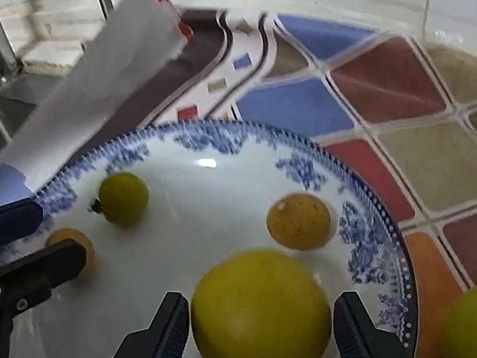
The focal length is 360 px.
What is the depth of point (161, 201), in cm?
19.4
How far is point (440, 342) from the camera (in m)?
0.136
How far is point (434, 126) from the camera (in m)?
0.224
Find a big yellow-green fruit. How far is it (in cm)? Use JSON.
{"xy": [260, 313], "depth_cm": 10.6}
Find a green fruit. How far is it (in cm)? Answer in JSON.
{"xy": [121, 200], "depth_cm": 17.4}
